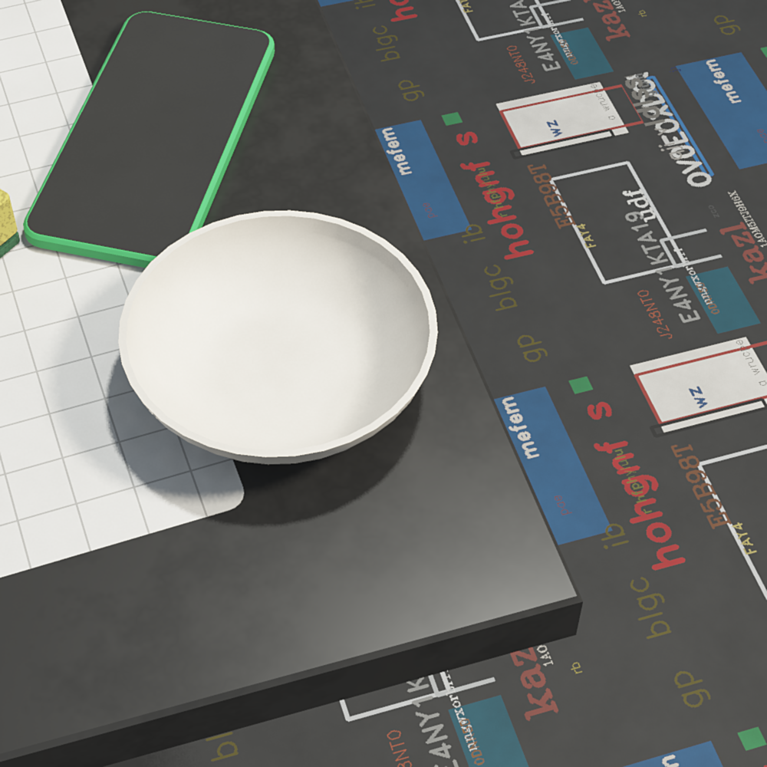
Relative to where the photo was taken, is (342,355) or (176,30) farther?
(176,30)

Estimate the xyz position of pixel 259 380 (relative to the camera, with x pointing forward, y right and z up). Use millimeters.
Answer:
(674, -51, 1)

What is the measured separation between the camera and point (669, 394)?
5.280 feet

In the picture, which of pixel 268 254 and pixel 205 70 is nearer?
pixel 268 254

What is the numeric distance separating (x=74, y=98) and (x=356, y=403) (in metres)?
0.228

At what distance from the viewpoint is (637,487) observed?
1.542 m

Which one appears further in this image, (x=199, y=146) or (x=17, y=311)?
(x=199, y=146)

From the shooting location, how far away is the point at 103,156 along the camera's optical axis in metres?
0.746

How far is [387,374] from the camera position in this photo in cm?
67.0

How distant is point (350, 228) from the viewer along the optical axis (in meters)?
0.689

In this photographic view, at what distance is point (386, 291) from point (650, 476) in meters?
0.908

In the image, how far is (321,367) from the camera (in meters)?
0.679

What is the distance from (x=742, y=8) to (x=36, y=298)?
4.740ft

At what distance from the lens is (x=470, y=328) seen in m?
1.658

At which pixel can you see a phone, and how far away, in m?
(150, 139), 0.753 m

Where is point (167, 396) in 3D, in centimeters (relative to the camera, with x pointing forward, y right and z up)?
(65.8, -8.6, -0.5)

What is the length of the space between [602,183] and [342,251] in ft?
3.706

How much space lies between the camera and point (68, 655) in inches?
23.68
